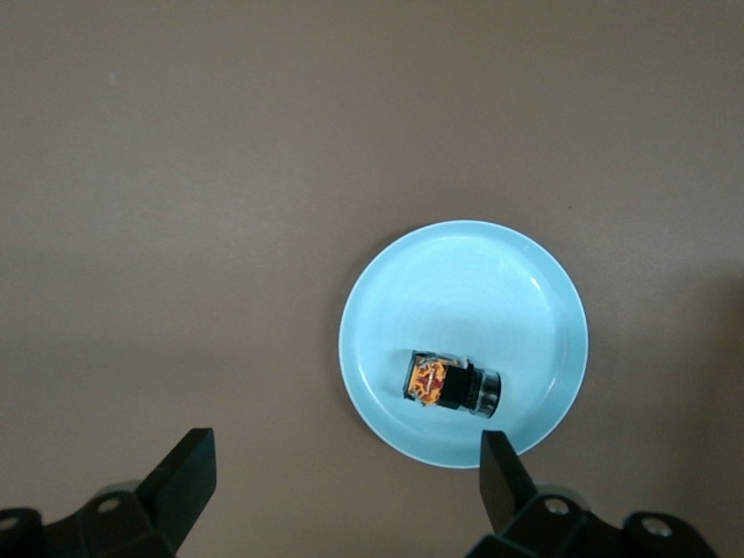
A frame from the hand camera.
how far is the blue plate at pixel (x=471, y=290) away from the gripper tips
Close to 20.8 centimetres.
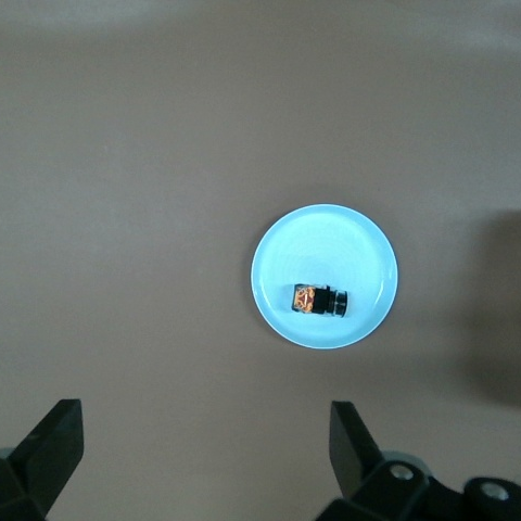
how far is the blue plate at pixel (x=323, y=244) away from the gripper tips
Close to 41.5 centimetres.
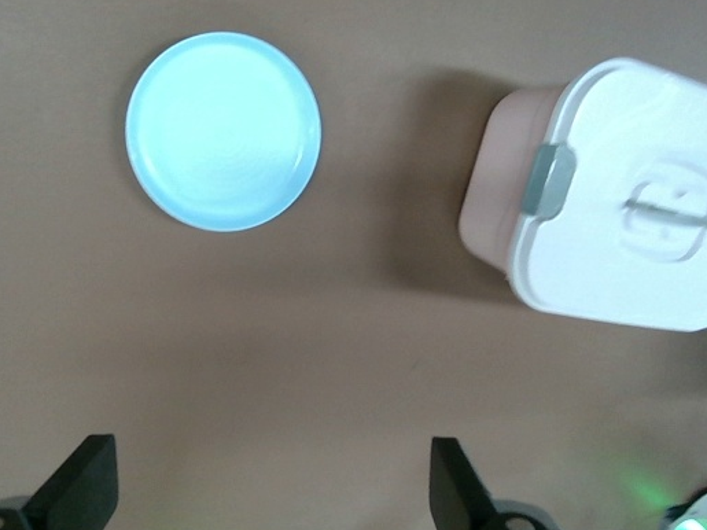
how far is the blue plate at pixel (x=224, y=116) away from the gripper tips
Close to 41.1 centimetres.
